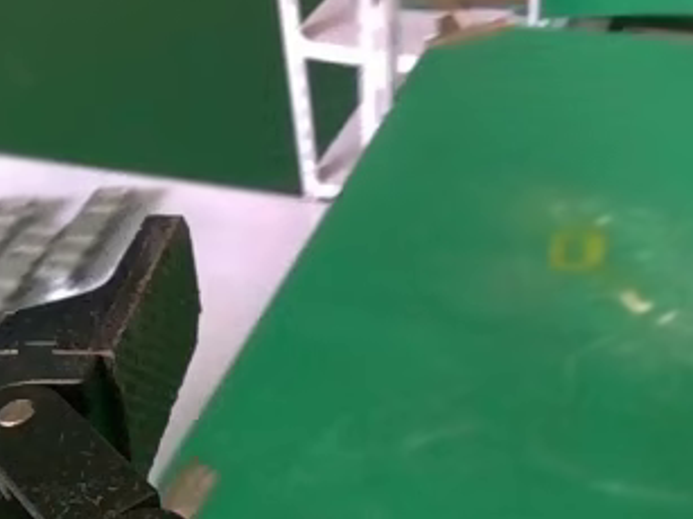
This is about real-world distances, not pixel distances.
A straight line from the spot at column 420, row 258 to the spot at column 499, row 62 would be 244 millimetres long.
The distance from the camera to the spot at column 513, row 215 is 604 millimetres.
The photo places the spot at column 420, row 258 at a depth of 579 millimetres.
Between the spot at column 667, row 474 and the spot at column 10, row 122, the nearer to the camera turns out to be the spot at column 667, row 474.
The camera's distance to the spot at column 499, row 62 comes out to 753 millimetres.
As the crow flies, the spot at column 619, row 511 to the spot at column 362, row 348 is 157 millimetres.
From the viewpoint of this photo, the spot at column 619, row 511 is 436 millimetres away.
